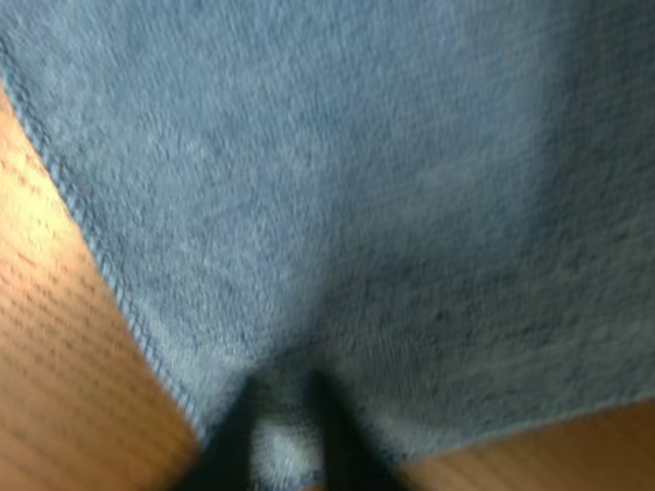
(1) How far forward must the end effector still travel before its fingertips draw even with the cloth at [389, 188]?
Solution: 0.7 cm.
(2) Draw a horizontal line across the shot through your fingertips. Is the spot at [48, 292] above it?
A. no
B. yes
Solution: B. yes
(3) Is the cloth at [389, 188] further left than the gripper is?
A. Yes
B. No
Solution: B. No
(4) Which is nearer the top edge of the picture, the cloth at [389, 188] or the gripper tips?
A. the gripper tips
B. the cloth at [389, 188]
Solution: B. the cloth at [389, 188]
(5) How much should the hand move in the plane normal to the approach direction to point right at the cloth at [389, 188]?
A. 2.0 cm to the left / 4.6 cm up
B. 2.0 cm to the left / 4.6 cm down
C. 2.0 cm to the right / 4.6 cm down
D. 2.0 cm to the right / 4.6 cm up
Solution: D. 2.0 cm to the right / 4.6 cm up
